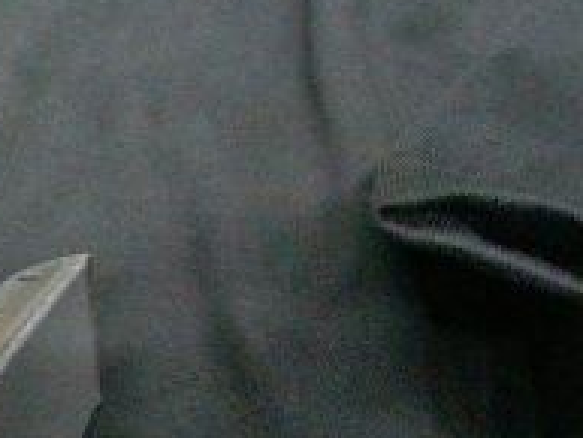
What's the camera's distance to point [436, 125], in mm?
It's about 123 mm away.
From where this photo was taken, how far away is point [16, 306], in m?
It's about 0.08 m away.
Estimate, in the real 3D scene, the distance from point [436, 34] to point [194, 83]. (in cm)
Estimated: 5 cm.
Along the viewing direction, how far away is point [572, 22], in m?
Depth: 0.16 m.
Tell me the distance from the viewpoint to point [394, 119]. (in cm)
I'd estimate 12 cm.
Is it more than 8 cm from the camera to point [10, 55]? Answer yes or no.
Yes
